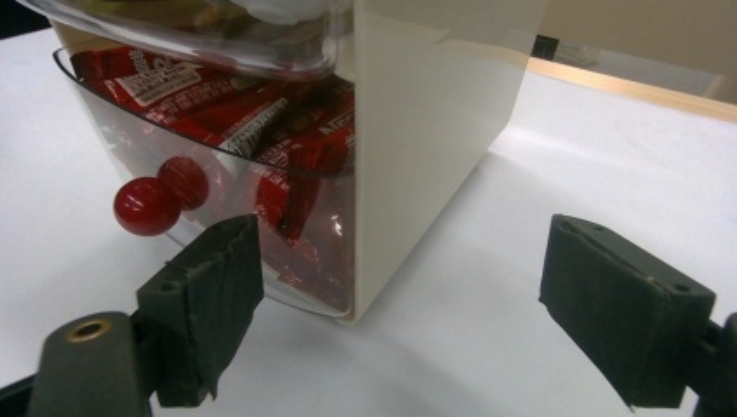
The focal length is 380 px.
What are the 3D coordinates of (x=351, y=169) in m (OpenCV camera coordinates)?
(-0.003, -0.009, 0.083)

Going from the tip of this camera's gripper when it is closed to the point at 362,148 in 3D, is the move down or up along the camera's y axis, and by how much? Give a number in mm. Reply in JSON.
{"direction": "up", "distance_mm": 19}

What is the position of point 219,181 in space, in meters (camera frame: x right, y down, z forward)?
(-0.039, -0.007, 0.099)

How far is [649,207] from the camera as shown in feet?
0.653

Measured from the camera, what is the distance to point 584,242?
0.079 metres

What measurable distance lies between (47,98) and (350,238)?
295 mm

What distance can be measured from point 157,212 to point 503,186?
16.8 centimetres

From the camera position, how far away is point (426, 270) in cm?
16.5

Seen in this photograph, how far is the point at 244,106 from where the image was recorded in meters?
0.128

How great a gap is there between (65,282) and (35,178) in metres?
0.088

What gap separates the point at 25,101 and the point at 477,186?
1.024 feet

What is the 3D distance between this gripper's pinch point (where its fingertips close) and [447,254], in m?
0.067

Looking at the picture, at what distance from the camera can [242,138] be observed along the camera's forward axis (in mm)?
119

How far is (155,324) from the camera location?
0.062m

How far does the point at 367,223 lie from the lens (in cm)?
9.6

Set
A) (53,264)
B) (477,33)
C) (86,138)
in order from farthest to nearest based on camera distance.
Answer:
(86,138), (53,264), (477,33)

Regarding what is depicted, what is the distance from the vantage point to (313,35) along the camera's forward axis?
0.222ft

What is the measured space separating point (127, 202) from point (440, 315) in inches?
4.49

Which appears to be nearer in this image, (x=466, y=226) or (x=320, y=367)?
(x=320, y=367)

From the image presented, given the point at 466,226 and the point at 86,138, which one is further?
the point at 86,138

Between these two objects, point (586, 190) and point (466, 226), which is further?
point (586, 190)

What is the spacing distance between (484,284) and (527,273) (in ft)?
0.070

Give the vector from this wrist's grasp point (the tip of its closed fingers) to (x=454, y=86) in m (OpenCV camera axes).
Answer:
(0.015, -0.040, -0.008)

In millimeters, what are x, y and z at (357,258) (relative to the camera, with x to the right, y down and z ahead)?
(-3, 13, 101)

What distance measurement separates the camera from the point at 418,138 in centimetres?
10.3

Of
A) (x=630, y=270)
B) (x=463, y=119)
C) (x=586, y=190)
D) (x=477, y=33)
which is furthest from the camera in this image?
(x=586, y=190)

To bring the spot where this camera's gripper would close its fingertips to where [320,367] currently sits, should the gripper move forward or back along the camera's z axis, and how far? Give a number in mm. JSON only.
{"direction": "forward", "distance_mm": 21}
